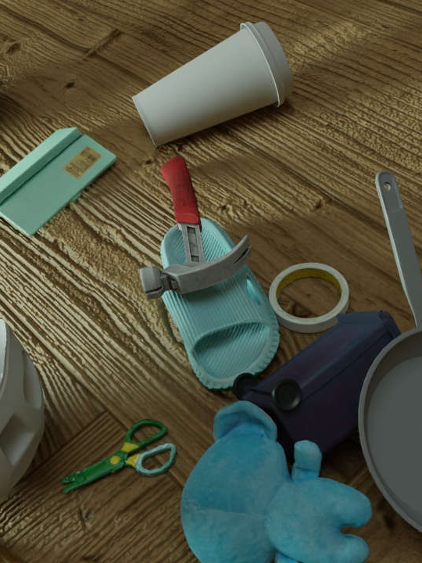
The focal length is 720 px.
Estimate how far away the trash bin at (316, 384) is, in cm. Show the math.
Edges: (242, 399), (389, 312)
Real span ≈ 17.0 cm
Span in the image = sqrt((389 - 242)^2 + (399 - 312)^2) = 171 px
Depth = focal length * real span / span in the image = 720 * 17.0 / 171 = 71.6 cm
